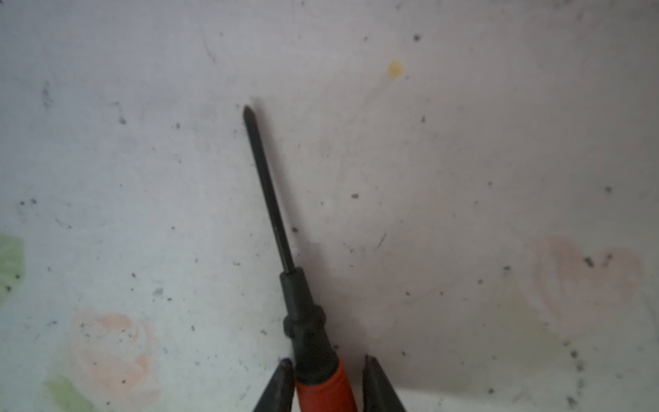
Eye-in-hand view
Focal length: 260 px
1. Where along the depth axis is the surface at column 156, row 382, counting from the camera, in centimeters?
10.4 cm from the camera.
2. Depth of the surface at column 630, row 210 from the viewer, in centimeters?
Looks like 7.8 cm.
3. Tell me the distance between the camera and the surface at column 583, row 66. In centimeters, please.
It's 7.4 cm away.
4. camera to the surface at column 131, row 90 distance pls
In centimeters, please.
That's 8.6 cm.
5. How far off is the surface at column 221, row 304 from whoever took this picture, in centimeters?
9.5 cm from the camera.
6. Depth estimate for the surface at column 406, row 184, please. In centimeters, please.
That's 8.3 cm.
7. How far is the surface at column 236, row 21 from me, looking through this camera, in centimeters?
About 8.0 cm.
